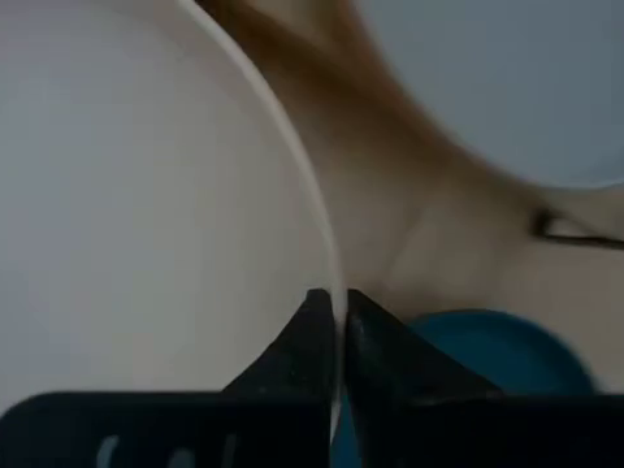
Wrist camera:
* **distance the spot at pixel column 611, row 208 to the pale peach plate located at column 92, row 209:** 28.6 cm.
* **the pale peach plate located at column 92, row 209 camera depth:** 13.8 cm.
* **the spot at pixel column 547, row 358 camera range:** 22.1 cm.
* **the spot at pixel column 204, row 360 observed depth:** 13.3 cm.
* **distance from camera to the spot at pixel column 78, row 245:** 14.2 cm.
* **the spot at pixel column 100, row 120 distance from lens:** 12.7 cm.
